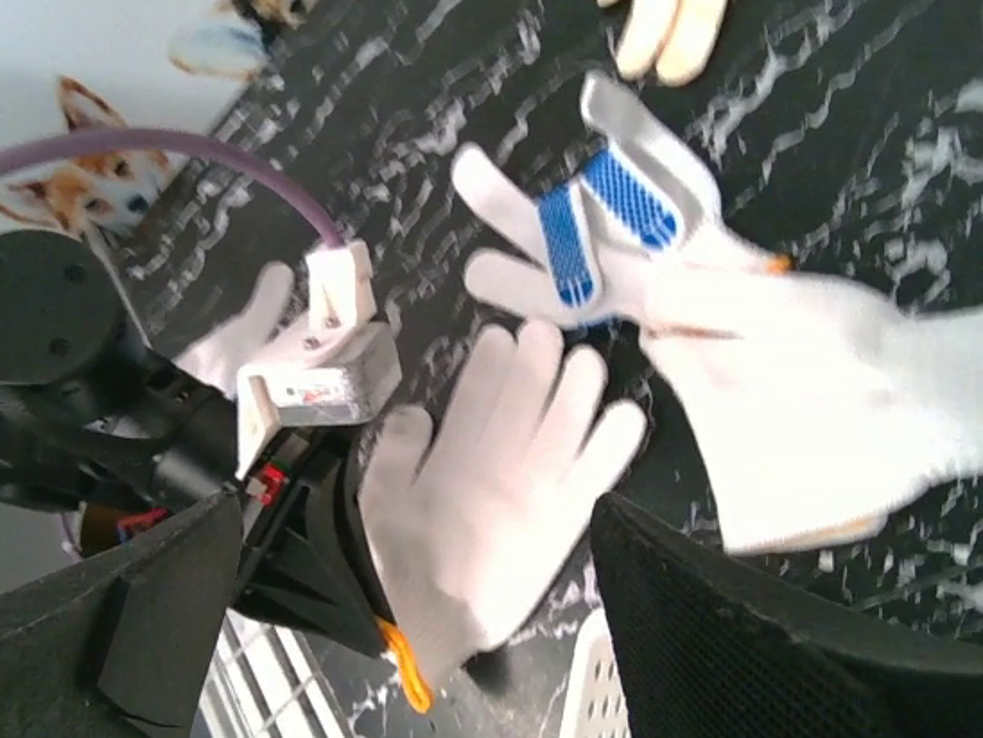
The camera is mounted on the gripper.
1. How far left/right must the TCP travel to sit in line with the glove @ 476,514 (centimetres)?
It's 2.9 cm to the right.
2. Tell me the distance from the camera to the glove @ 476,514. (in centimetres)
Its depth is about 39.7 cm.
